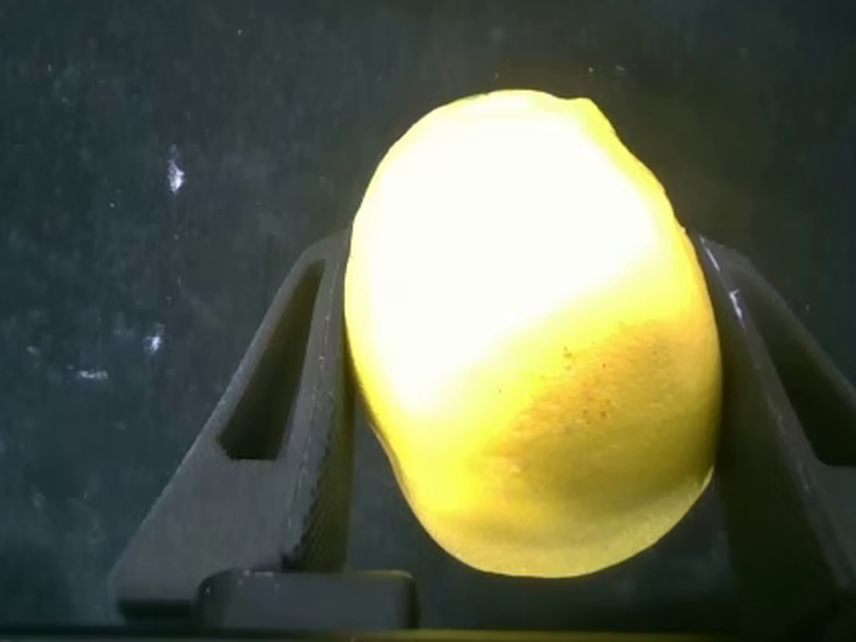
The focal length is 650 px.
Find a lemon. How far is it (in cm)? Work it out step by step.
Pixel: (530, 322)
Endpoints: (363, 392), (700, 275)
Size in the image = √((700 - 363)² + (392 - 275)²) = 357 px
Actual size ≈ 5.7 cm
Depth = focal length × actual size / size in the image = 650 × 5.7 / 357 = 10.4 cm
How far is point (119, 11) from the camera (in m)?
0.125
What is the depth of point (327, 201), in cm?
13.1
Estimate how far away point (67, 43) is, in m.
0.126
